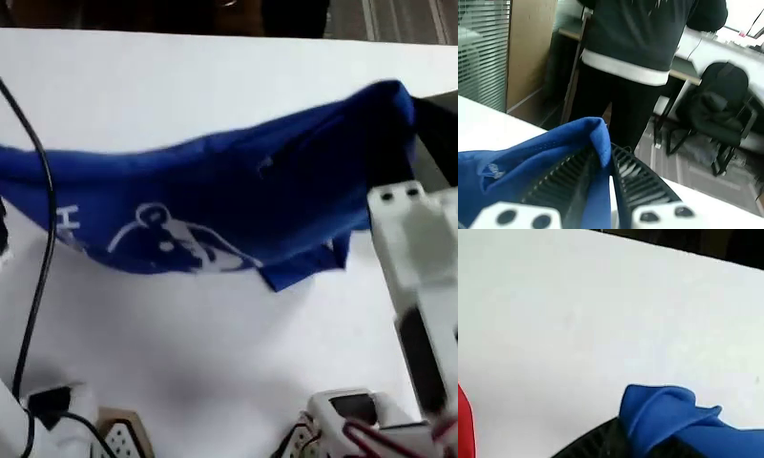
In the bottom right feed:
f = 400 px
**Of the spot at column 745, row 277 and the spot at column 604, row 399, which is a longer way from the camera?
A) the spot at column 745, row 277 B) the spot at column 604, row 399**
A) the spot at column 745, row 277

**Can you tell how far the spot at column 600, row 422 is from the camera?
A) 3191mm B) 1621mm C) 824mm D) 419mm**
D) 419mm

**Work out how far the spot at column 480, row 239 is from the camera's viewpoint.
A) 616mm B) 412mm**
A) 616mm

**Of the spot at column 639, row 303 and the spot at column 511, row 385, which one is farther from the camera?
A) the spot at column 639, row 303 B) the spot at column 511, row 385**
A) the spot at column 639, row 303

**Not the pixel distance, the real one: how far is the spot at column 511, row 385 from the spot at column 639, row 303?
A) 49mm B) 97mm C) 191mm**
C) 191mm

